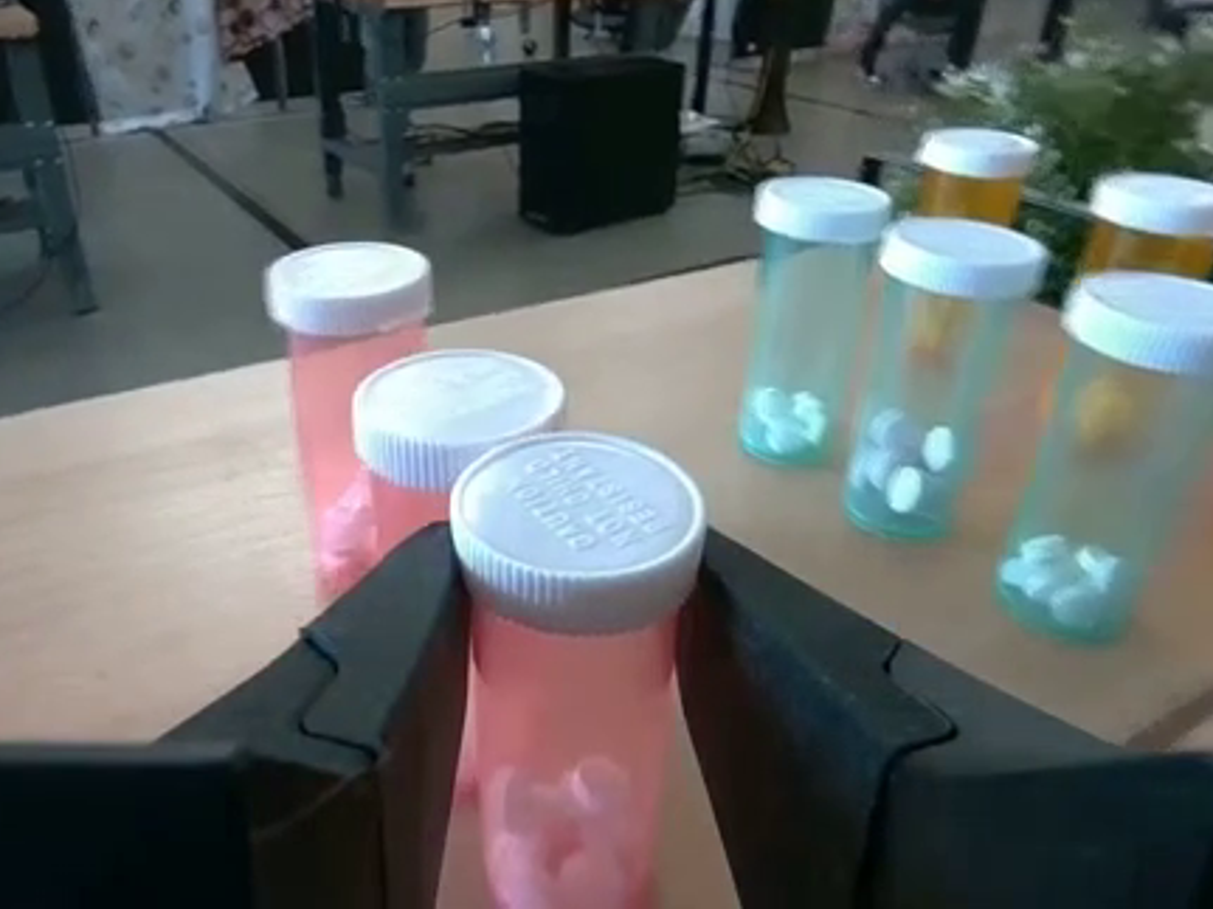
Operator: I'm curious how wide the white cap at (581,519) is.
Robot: Roughly 0.026 m
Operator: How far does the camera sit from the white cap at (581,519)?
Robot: Roughly 0.095 m
